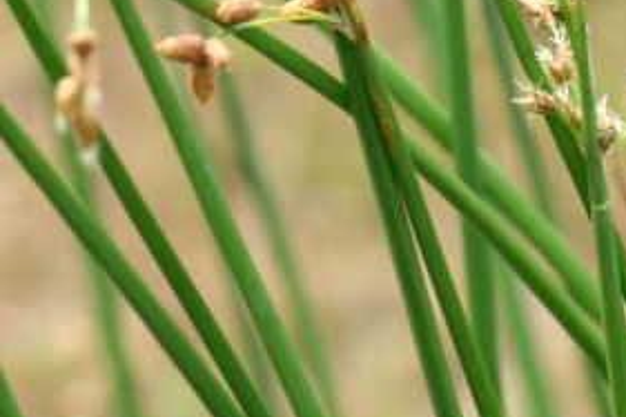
Question: How far back from the lens is the flower cluster at (81, 92)? (in inches)
Answer: Approx. 12.5 inches

Question: What's your best estimate of how long the flower cluster at (81, 92) is? (in inches)
Answer: Approx. 0.6 inches

